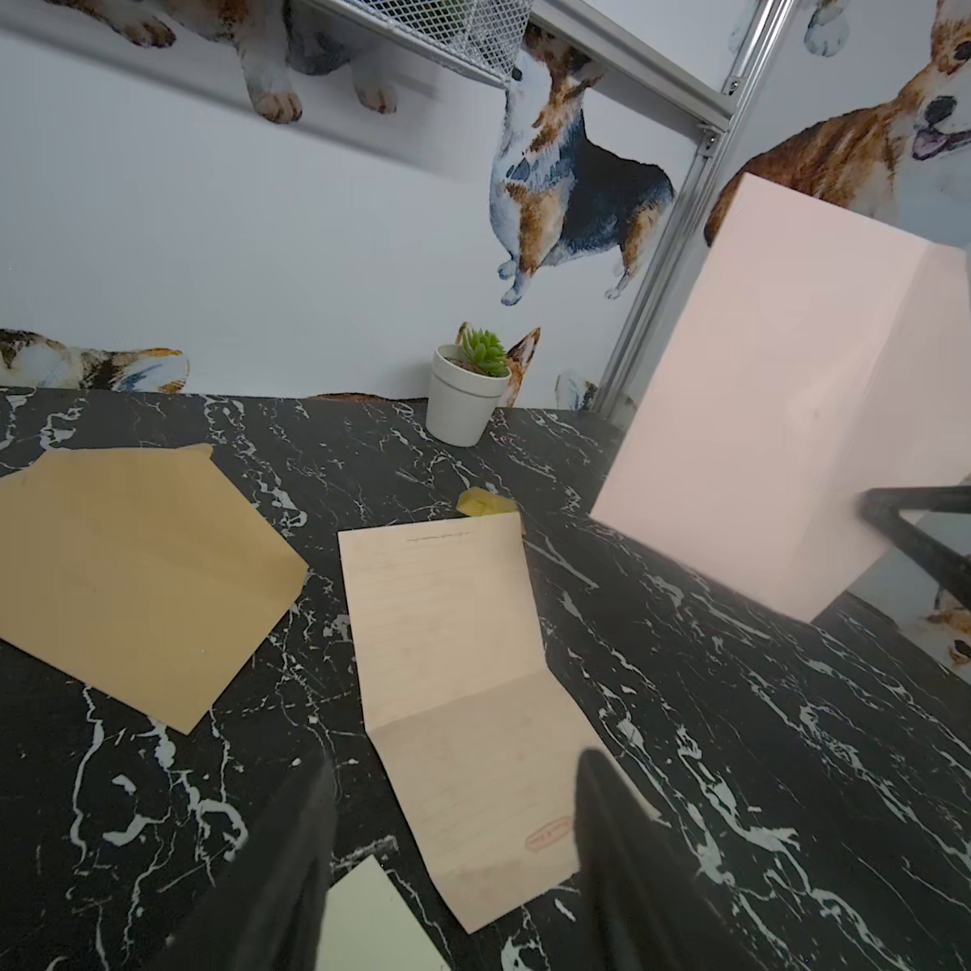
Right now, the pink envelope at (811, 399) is 0.258 m from the gripper tips.
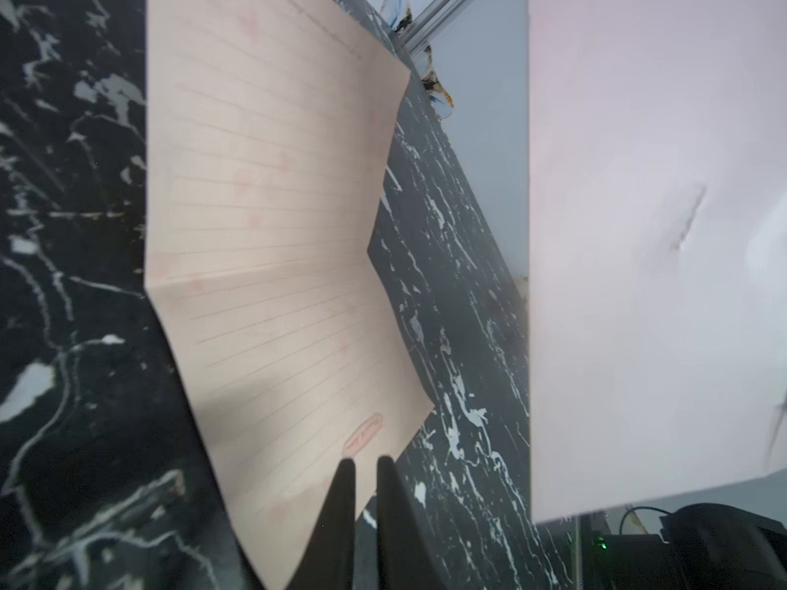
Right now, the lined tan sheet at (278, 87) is 0.124 m from the gripper tips.
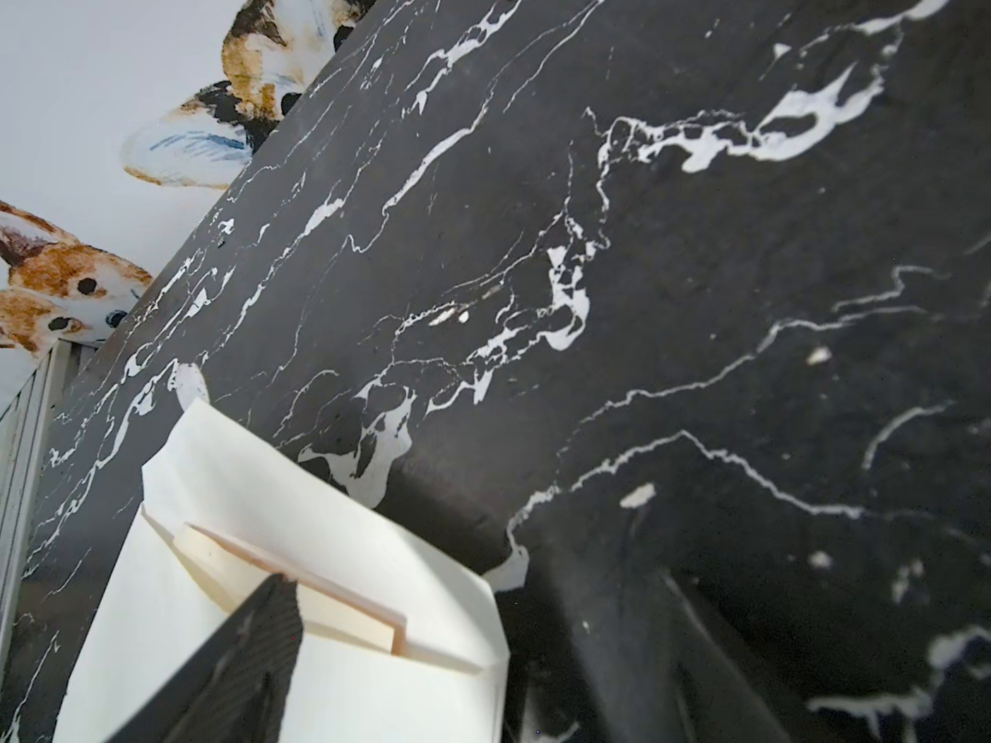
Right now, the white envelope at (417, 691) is 0.043 m from the gripper tips.
